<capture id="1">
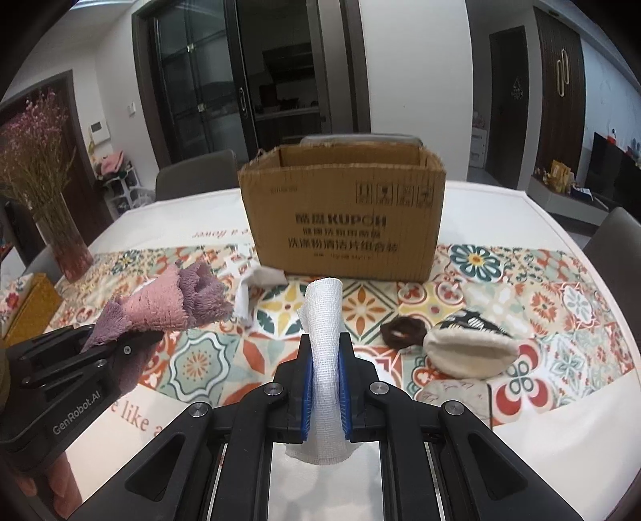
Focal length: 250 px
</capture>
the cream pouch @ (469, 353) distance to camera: 20.3 centimeters
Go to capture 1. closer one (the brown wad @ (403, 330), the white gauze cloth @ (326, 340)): The white gauze cloth
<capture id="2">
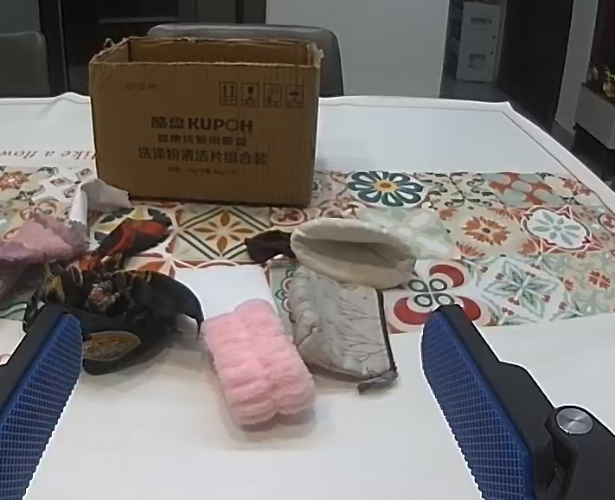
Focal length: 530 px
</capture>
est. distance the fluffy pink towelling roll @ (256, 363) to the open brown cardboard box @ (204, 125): 27.9 centimeters
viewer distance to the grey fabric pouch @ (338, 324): 39.9 centimeters
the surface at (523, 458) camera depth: 7.7 centimeters
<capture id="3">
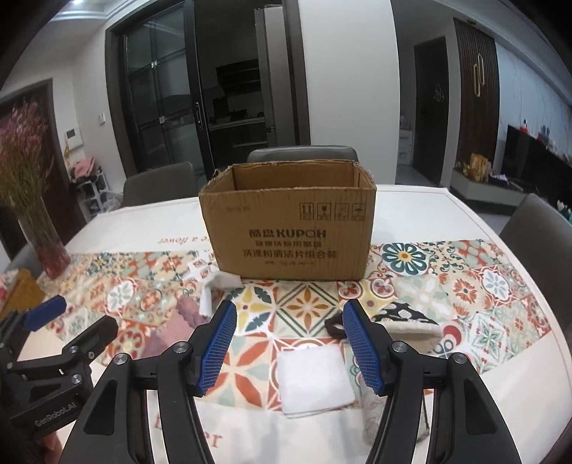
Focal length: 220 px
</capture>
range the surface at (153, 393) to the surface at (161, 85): 186.9 centimeters
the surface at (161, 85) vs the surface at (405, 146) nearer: The surface at (161, 85)
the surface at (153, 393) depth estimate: 19.8 centimeters
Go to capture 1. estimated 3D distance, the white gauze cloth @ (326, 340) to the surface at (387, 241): 19.6 centimeters
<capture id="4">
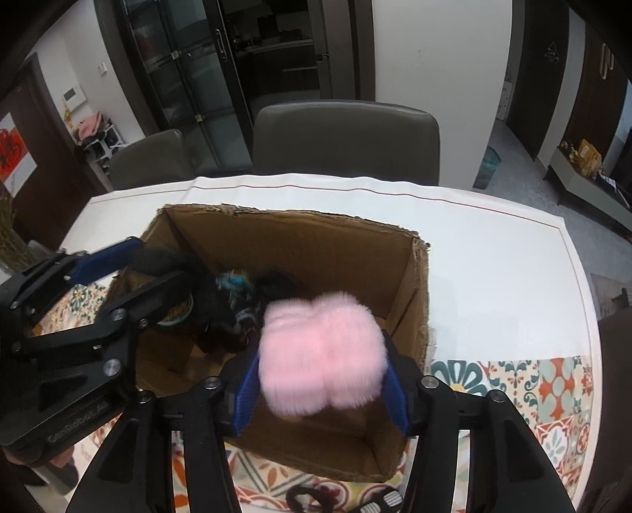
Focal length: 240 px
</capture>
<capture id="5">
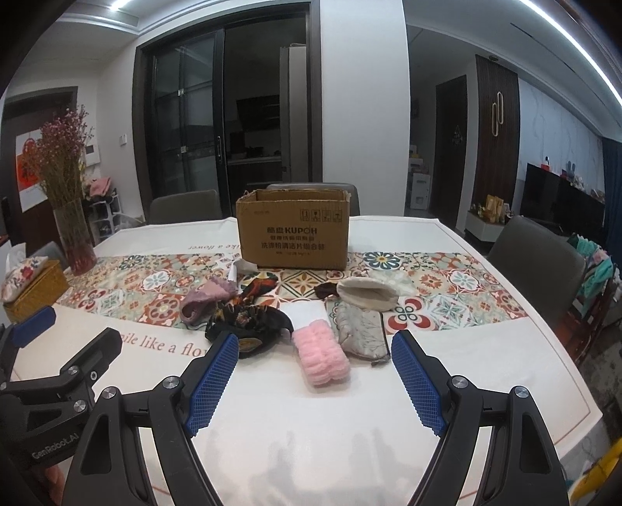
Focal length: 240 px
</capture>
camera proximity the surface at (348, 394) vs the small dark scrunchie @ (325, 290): The surface at (348, 394)
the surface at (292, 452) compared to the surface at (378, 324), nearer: The surface at (292, 452)
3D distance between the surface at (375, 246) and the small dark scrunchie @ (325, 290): 26.8 centimeters
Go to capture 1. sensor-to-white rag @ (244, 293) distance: 28.5 centimeters
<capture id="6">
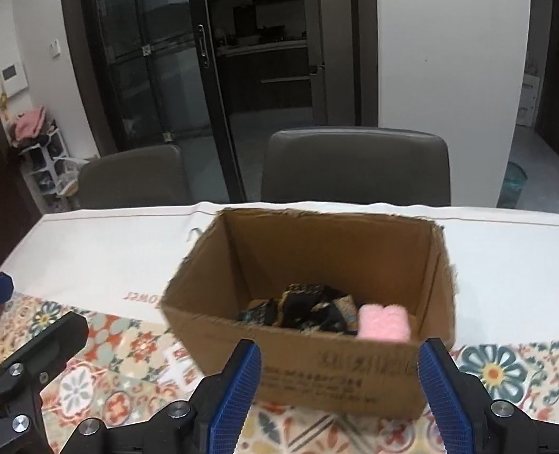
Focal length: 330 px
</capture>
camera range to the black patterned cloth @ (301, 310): 33.7 centimeters
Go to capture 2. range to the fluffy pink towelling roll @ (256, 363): 32.5 centimeters
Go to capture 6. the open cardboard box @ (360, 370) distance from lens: 22.1 centimeters
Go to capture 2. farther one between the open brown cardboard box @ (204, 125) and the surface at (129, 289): The open brown cardboard box @ (204, 125)
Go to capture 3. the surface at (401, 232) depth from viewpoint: 42.9 centimeters
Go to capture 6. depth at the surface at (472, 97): 106.6 centimeters
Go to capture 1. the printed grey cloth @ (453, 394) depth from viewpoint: 17.7 centimeters
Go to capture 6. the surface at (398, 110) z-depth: 121.2 centimeters
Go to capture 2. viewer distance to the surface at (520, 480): 7.6 centimeters
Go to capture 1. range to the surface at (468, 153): 114.0 centimeters
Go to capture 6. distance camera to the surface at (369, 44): 107.8 centimeters
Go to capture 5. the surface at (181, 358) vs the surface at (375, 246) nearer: The surface at (181, 358)
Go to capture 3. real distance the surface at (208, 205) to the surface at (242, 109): 364.1 centimeters
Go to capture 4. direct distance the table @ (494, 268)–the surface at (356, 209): 23.2 centimeters
